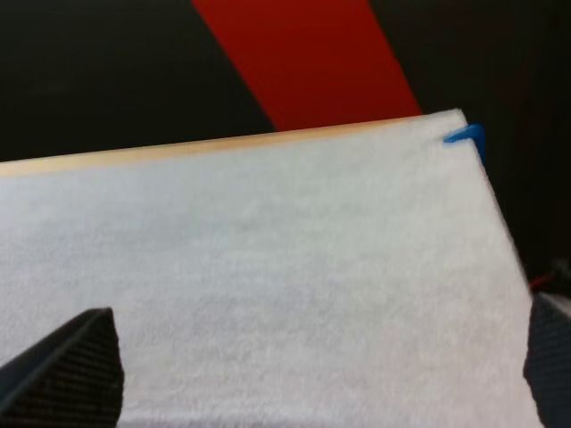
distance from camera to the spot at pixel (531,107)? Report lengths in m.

Roughly 1.080 meters

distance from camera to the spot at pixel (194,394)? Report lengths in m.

Roughly 0.498 meters

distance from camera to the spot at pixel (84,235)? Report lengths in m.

Roughly 0.711 meters

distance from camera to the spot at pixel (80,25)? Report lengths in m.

Roughly 1.037 meters

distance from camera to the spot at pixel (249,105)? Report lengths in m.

Roughly 1.129 meters

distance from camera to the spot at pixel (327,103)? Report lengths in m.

Roughly 1.118 meters

